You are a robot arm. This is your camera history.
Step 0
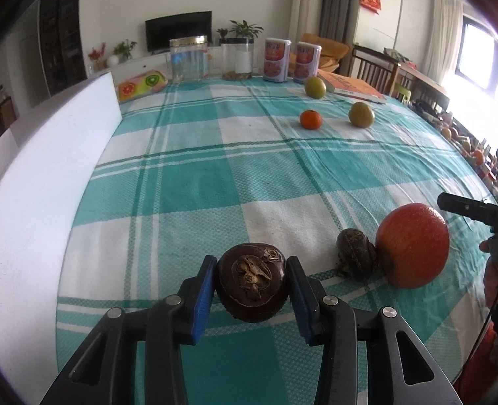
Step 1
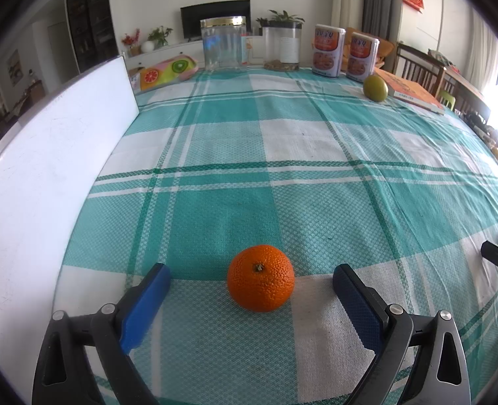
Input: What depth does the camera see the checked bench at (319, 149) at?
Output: 18.6 centimeters
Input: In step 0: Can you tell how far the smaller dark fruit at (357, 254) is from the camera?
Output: 12.1 centimeters
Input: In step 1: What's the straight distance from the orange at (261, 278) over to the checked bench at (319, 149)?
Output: 14.4 centimeters
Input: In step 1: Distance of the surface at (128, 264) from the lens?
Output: 11.6 centimeters
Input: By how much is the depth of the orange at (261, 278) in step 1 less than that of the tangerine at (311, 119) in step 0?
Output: 18.9 centimeters
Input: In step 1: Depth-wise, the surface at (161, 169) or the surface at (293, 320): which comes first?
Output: the surface at (293, 320)
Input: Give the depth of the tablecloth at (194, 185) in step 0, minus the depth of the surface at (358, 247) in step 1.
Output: 7.5 centimeters
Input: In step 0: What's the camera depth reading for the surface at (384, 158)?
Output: 25.9 centimeters
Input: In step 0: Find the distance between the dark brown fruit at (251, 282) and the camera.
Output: 9.8 centimeters
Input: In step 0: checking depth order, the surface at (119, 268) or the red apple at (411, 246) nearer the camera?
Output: the red apple at (411, 246)
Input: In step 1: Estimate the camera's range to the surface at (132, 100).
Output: 23.7 centimeters
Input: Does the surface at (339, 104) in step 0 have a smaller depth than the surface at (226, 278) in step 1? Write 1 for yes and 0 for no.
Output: 0
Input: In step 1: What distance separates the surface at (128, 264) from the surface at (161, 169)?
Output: 9.3 centimeters
